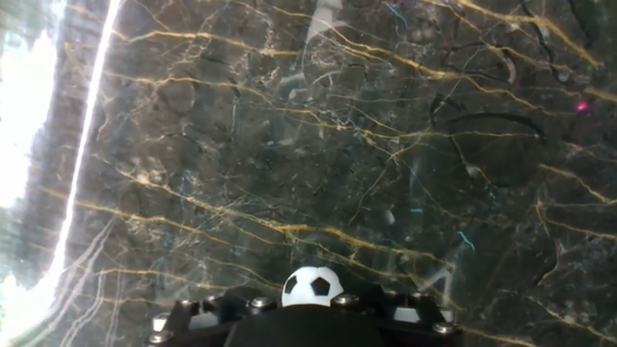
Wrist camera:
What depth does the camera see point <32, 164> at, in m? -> about 0.249 metres
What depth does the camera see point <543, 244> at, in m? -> about 0.238 metres
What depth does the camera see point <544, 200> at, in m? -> about 0.229 metres
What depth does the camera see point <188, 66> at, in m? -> about 0.220 metres
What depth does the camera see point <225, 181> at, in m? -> about 0.242 metres
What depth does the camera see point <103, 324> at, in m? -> about 0.288 metres
